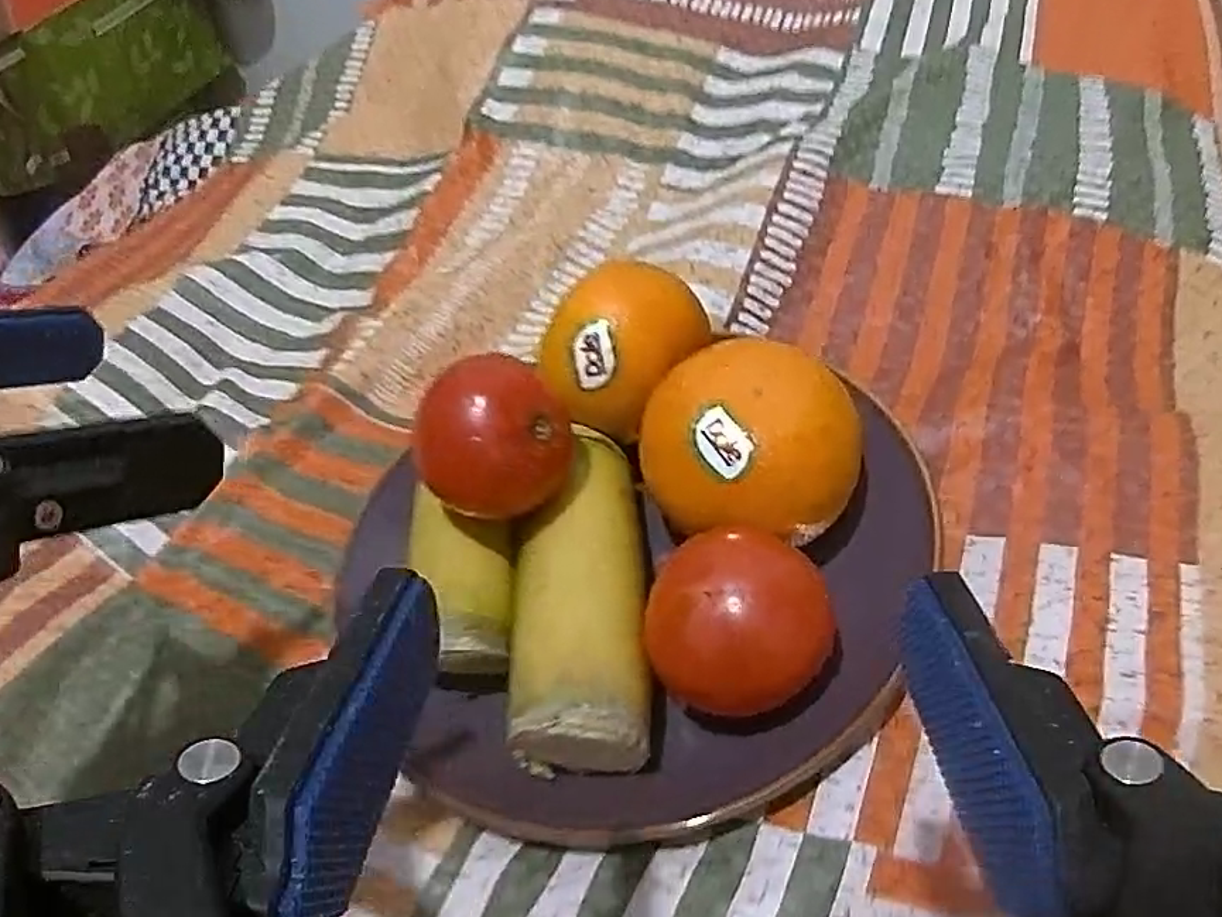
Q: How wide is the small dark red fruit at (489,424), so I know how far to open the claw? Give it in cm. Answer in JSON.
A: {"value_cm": 4.6}
